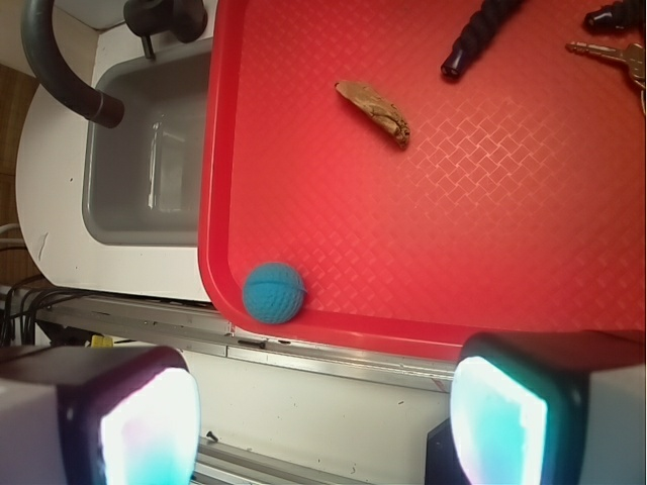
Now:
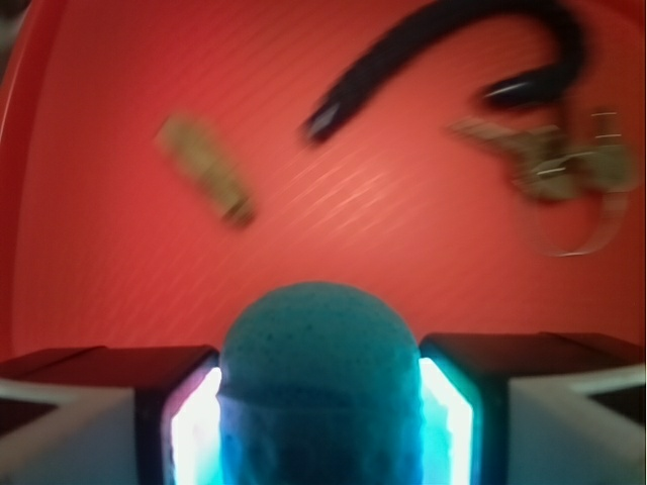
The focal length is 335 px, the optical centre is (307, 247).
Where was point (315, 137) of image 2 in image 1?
[450, 75]
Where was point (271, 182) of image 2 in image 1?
[421, 113]
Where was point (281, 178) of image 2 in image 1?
[429, 109]
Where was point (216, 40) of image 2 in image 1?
[368, 19]
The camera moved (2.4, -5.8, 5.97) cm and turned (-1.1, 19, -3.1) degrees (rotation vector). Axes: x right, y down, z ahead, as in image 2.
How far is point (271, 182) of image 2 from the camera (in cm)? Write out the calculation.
In image 1: (421, 113)
Lens distortion: small
With the camera's turn undone = (421, 113) rotated by (1.1, -19, 3.1) degrees = (313, 116)
Parallax in y = 116 - 182 = -66 px
Pixels from centre = 116 - 247 = -131 px
Depth = (focal length × move down - pixels from centre × move ahead) / parallax = (335 × (-5.8) - (-131) × 5.97) / (-66) = (-1943 - (-782.07)) / (-66) = -1160.93 / (-66) = 17.6 cm
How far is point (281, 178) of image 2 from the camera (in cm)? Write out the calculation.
In image 1: (429, 109)
Lens distortion: small
With the camera's turn undone = (429, 109) rotated by (1.1, -19, 3.1) degrees = (320, 114)
Parallax in y = 114 - 178 = -64 px
Pixels from centre = 114 - 247 = -133 px
Depth = (focal length × move down - pixels from centre × move ahead) / parallax = (335 × (-5.8) - (-133) × 5.97) / (-64) = (-1943 - (-794.01)) / (-64) = -1148.99 / (-64) = 18.0 cm
